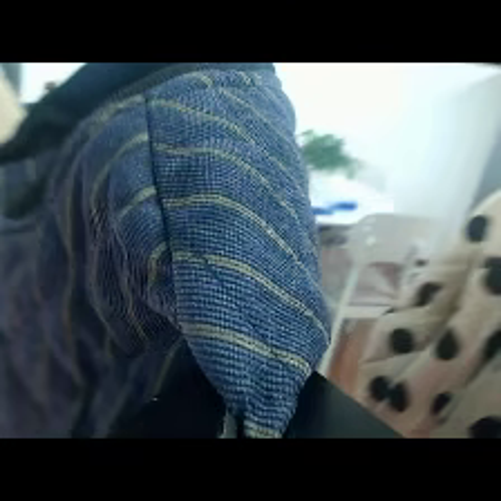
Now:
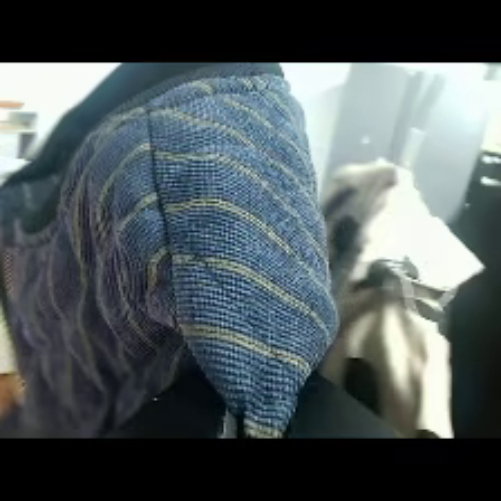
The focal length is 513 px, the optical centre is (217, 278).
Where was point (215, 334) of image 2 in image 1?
moved
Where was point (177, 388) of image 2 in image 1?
on the gripper
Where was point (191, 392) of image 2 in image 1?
on the gripper
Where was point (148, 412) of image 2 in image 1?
on the gripper
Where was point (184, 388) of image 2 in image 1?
on the gripper
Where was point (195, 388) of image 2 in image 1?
on the gripper
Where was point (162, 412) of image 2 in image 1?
on the gripper
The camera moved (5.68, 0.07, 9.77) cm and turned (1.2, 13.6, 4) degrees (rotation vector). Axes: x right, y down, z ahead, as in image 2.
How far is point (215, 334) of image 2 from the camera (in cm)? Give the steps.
In image 1: it moved, so can't triangulate
Estimated depth ≈ 11.4 cm
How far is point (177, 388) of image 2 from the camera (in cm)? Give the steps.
In image 1: it moves with the camera, so can't triangulate
Estimated depth ≈ 12.2 cm
